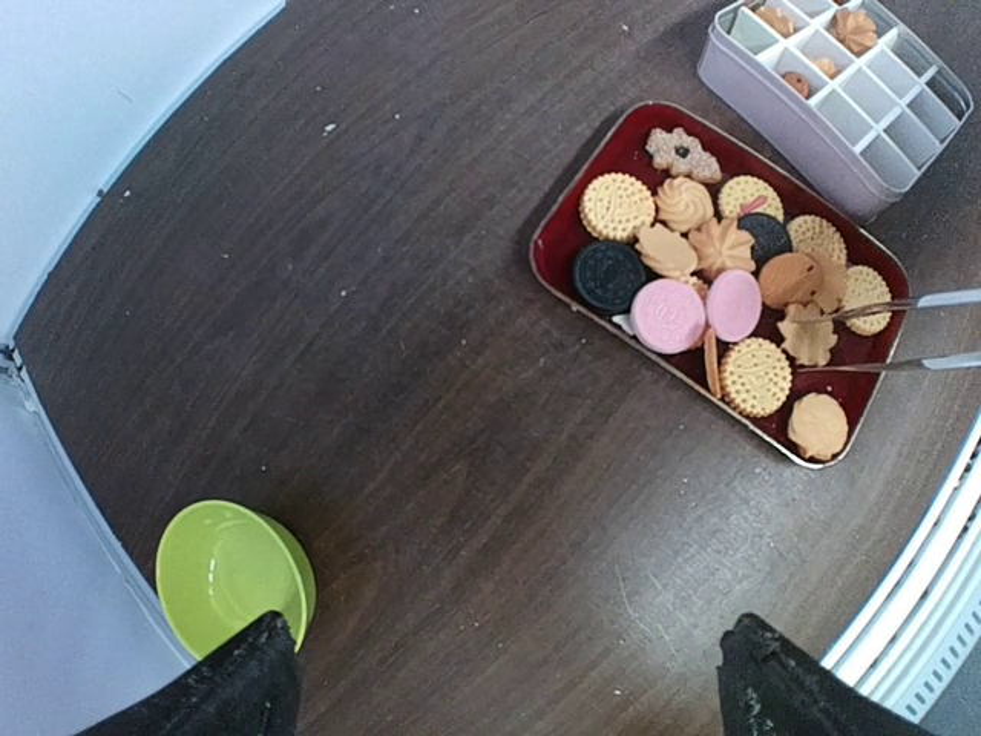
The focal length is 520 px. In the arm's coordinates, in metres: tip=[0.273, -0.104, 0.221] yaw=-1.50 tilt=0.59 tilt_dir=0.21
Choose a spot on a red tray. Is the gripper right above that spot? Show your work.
Red tray: pixel (560, 238)
Where the gripper would land: (544, 529)
Error right in the image ≈ 0.013 m
Error up in the image ≈ 0.180 m
Image right, in the arm's axes = (cos(yaw), sin(yaw)) = (cos(-1.50), sin(-1.50)) = (0.071, -0.997)
Image up, in the arm's axes = (-sin(yaw), cos(yaw)) = (0.997, 0.071)
Move = error right · image right + error up · image up = 0.013 · (0.071, -0.997) + 0.180 · (0.997, 0.071) = (0.180, 0.000) m
New position = tip + move = (0.273, -0.104) + (0.180, 0.000) = (0.453, -0.104) m
Distance to move = √(0.180² + 0.000²) = 0.180 m
Lined up (within 0.02 m)? 0.180 ≥ 0.02, so no
